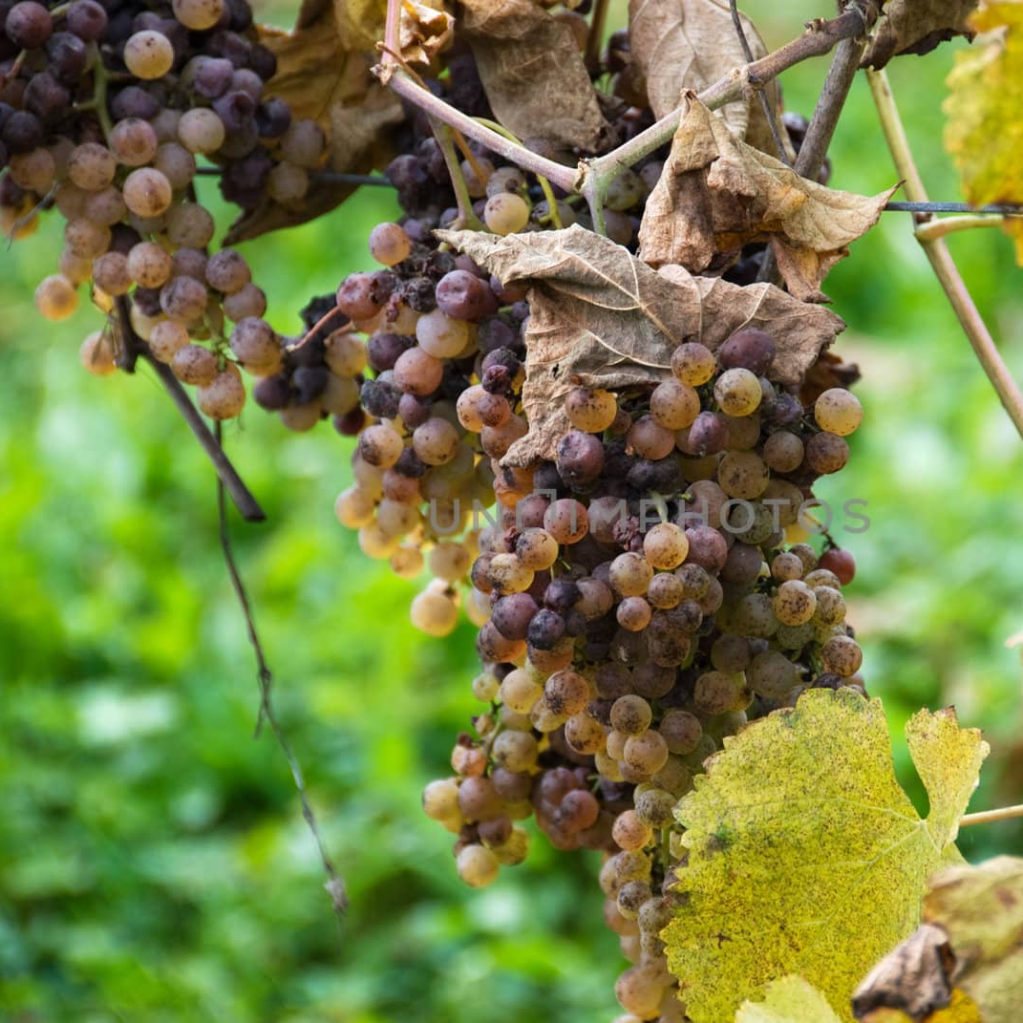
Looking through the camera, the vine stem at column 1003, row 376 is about 24.2 in away.
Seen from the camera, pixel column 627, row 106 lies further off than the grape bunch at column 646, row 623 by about 3.7 in.
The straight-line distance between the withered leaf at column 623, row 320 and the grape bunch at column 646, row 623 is 2.9 in.
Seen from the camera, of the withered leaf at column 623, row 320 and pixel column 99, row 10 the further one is pixel column 99, row 10.
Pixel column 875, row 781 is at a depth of 20.9 in.
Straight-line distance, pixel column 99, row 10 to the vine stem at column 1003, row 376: 11.0 in.
